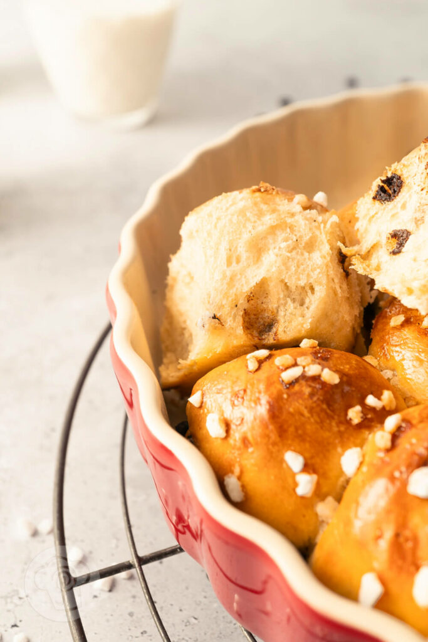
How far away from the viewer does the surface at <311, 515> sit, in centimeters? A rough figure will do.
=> 33 centimeters
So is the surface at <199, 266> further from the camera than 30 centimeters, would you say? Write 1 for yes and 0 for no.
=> 1
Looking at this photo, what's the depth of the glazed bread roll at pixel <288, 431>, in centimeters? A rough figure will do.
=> 33 centimeters
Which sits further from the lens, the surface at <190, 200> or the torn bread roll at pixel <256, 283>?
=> The surface at <190, 200>
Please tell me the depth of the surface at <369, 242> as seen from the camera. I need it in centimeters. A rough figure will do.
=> 38 centimeters
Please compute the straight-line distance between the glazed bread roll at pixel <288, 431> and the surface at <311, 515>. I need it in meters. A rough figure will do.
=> 0.03 meters
